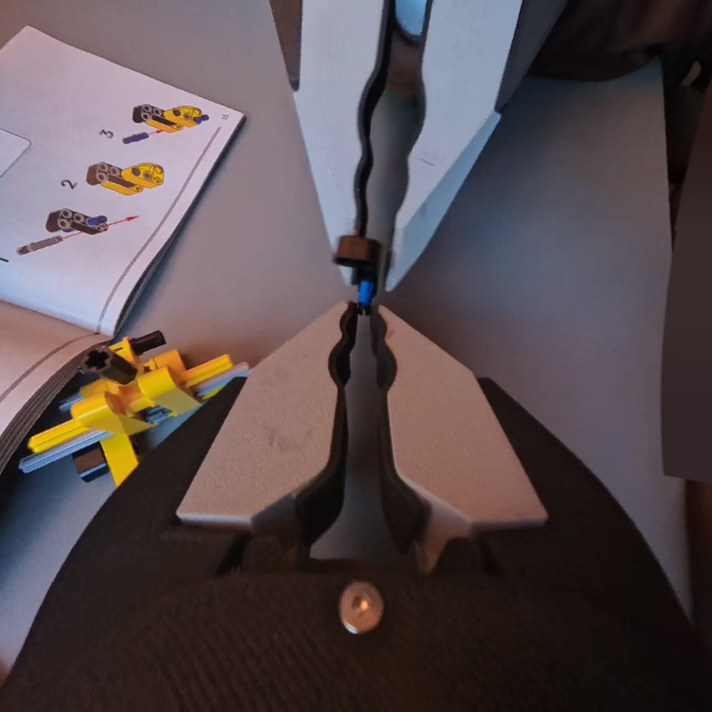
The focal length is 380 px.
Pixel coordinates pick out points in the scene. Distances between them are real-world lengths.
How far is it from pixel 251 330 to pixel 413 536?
104 millimetres

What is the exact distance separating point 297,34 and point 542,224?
0.469 feet

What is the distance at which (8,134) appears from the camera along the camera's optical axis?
15.5 centimetres

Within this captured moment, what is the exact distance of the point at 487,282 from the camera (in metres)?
0.177

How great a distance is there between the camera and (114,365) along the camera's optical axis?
0.099m

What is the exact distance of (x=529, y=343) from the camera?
0.173m

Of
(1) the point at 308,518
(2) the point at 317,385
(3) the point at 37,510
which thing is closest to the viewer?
(1) the point at 308,518

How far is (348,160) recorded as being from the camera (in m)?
0.120

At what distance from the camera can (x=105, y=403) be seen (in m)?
0.102

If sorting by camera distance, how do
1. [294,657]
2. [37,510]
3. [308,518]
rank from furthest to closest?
[37,510]
[308,518]
[294,657]

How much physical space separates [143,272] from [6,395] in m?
0.059

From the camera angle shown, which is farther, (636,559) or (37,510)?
(37,510)

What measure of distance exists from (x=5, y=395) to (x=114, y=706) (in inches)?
4.06

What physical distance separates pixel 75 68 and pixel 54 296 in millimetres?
112

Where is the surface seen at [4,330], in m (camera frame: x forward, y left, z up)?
(0.126, 0.113, 0.008)

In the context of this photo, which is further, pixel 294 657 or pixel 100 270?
pixel 100 270

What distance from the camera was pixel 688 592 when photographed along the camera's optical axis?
0.505 ft

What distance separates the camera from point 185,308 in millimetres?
152

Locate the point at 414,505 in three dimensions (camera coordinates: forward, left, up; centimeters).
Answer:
(7.0, -1.1, -2.7)

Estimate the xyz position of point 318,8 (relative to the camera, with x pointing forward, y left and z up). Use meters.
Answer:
(0.108, 0.011, 0.102)

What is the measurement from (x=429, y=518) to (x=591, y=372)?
0.144 m

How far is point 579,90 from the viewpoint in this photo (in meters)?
0.225
